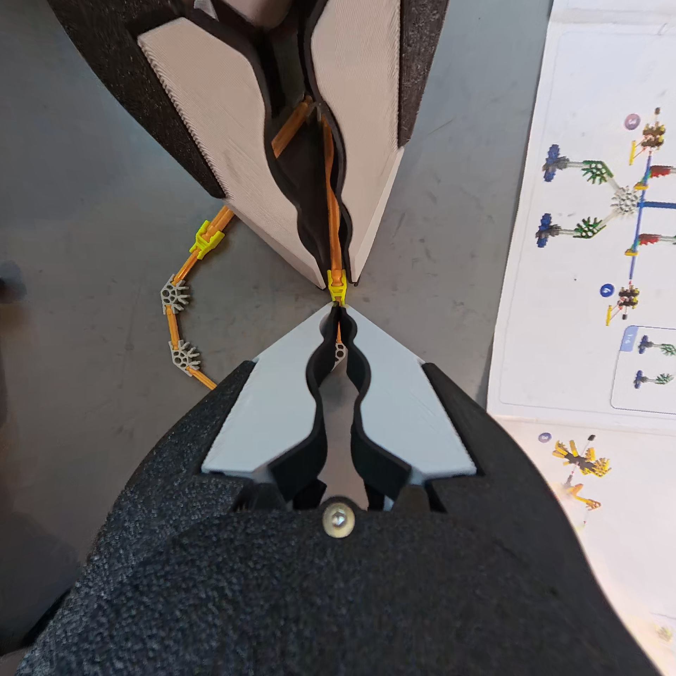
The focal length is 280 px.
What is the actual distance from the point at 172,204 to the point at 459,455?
0.176 m

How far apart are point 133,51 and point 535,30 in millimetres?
169

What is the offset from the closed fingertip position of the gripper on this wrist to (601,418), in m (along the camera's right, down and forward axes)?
(0.146, 0.059, 0.005)

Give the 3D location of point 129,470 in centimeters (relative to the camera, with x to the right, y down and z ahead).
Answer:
(-13.2, 8.4, 18.0)

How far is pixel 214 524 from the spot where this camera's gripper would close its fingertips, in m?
0.114

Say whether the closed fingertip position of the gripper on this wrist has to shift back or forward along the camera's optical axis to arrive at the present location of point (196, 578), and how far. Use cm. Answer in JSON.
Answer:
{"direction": "back", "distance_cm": 10.8}

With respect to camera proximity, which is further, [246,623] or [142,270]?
[142,270]

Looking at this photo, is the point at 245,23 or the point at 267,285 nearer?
the point at 245,23

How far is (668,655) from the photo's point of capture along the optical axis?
0.547 feet

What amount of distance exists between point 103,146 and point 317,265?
13.4cm

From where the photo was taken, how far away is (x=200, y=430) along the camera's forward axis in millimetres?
73

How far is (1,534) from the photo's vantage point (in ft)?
0.636

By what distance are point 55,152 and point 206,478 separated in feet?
0.650

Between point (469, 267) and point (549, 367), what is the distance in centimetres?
7.1

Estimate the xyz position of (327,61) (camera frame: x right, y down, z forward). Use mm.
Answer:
(-3, -75, 77)

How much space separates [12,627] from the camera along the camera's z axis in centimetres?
20.7

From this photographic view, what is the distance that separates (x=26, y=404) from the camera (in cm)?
17.6

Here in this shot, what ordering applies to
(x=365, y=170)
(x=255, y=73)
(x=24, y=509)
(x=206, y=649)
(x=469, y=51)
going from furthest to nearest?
(x=24, y=509)
(x=469, y=51)
(x=365, y=170)
(x=255, y=73)
(x=206, y=649)

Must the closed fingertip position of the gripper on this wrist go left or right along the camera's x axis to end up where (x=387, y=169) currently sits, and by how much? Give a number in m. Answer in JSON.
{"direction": "right", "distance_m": 0.017}

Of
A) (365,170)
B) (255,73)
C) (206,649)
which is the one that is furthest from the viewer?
(365,170)

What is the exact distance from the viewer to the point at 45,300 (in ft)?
0.540

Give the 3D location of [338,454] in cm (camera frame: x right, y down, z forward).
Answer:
(0.0, 7.0, 17.1)

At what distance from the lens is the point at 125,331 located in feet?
0.543

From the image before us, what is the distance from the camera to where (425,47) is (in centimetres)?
7.8

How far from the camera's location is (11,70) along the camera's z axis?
0.476 feet

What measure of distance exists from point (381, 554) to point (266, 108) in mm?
113

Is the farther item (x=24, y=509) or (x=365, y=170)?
(x=24, y=509)
